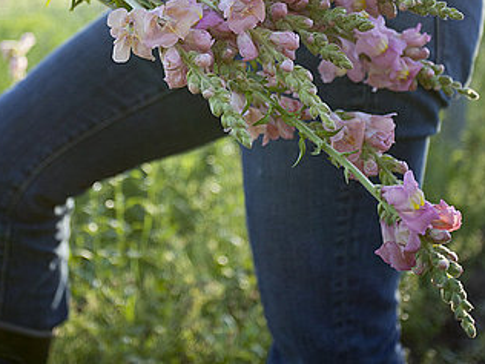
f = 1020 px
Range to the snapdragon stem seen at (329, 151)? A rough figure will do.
Approximately 0.87 m

